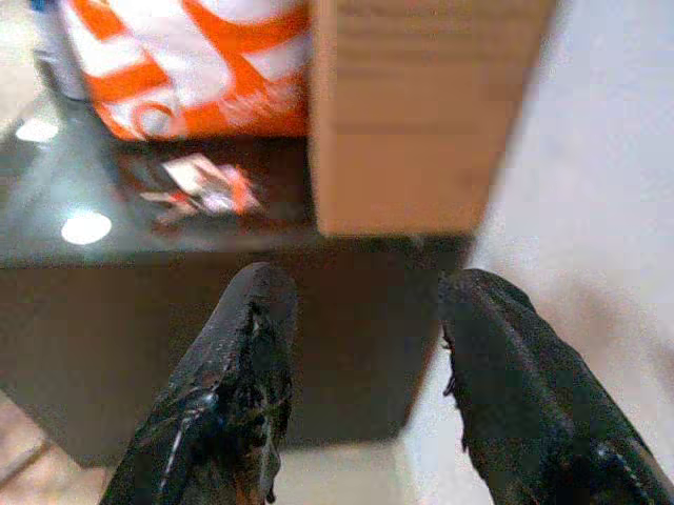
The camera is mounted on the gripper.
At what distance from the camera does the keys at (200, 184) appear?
Depth: 501 mm.

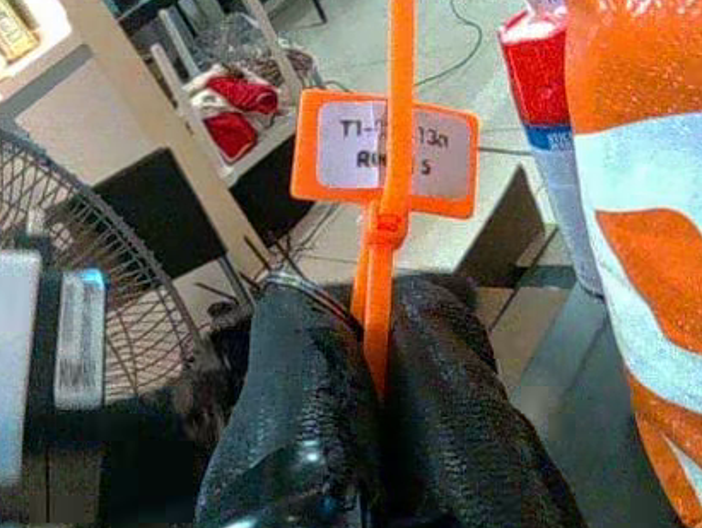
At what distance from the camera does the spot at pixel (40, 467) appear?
Depth: 117 mm.

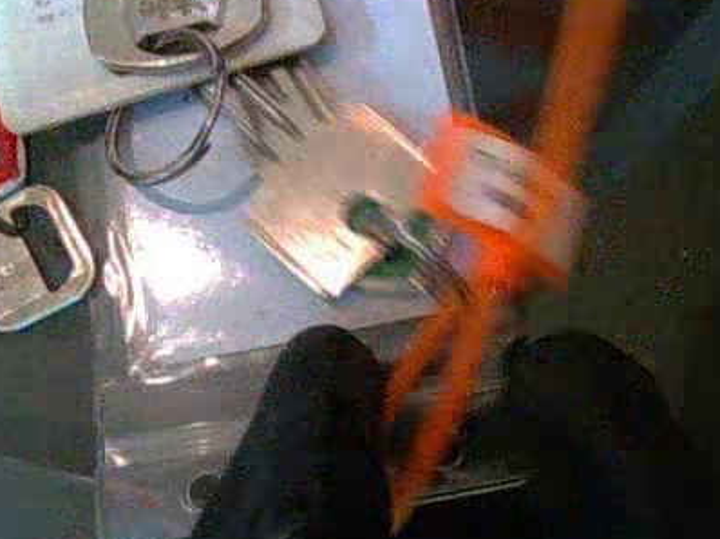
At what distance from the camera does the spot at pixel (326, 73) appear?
Depth: 114 mm.

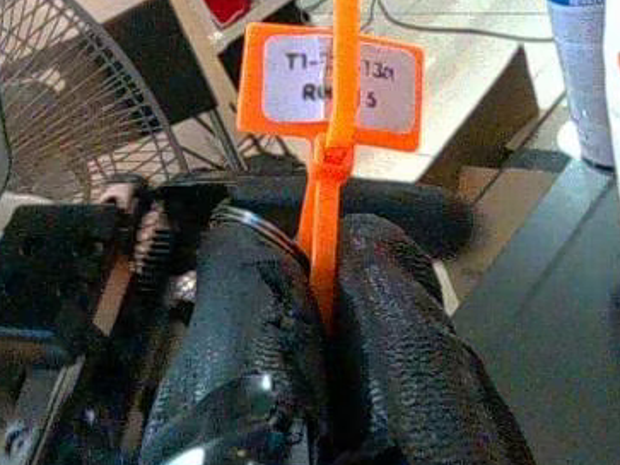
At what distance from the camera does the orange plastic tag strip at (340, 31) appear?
Depth: 101 mm.

